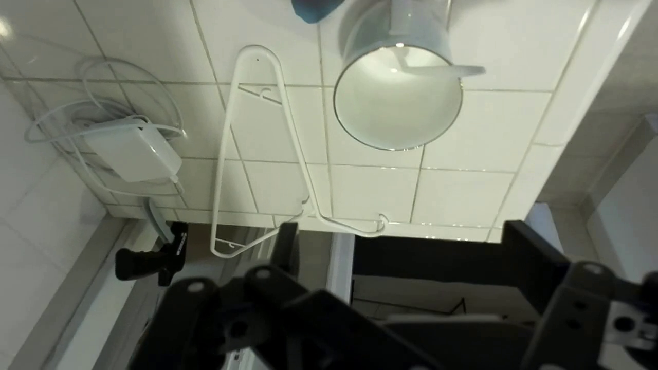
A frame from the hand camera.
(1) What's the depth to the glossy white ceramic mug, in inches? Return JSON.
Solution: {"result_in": 13}
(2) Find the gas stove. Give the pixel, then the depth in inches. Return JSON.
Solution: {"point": null, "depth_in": null}
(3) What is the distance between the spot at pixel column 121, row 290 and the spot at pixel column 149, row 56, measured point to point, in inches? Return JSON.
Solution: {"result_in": 15}
